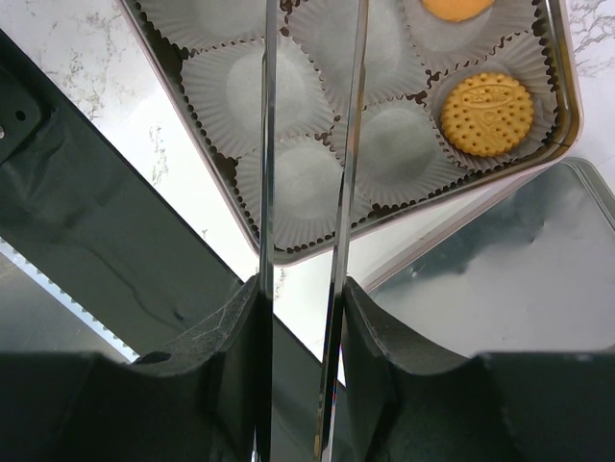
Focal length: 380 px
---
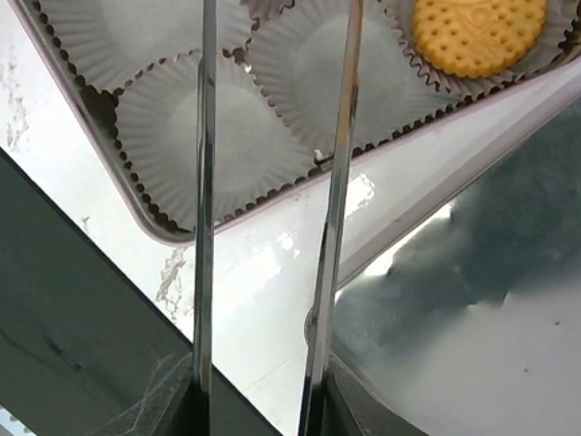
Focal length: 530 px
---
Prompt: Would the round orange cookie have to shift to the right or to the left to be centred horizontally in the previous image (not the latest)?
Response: left

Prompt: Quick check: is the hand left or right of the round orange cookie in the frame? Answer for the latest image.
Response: left

